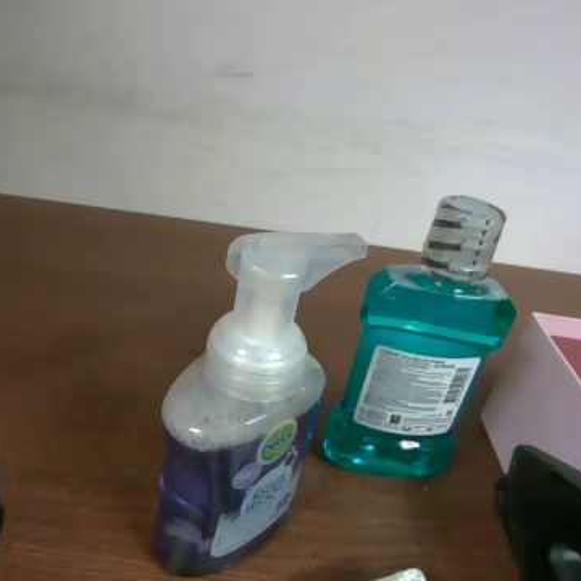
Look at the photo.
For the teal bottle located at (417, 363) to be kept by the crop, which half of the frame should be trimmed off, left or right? left
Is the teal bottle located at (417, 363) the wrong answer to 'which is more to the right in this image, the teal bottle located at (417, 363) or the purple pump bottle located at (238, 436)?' no
